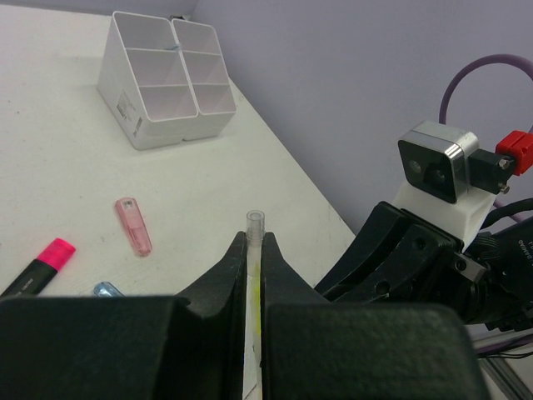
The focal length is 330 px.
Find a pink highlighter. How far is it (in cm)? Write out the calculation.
Location: (127, 206)
Endpoints: (123, 197), (145, 256)
Span in pixels = √((145 - 123)² + (256 - 197)²) = 63 px
True span ≈ 8.6 cm
Depth = focal length · true span / span in pixels = 330 · 8.6 / 63 = 45.0 cm
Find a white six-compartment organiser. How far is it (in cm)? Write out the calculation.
Location: (178, 50)
Endpoints: (151, 17), (175, 143)
Span in pixels = √((175 - 151)² + (143 - 17)²) = 128 px
True span ≈ 19.6 cm
Depth = focal length · true span / span in pixels = 330 · 19.6 / 128 = 50.5 cm
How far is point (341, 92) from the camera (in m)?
0.693
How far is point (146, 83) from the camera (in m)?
0.535
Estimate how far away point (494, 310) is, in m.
0.246
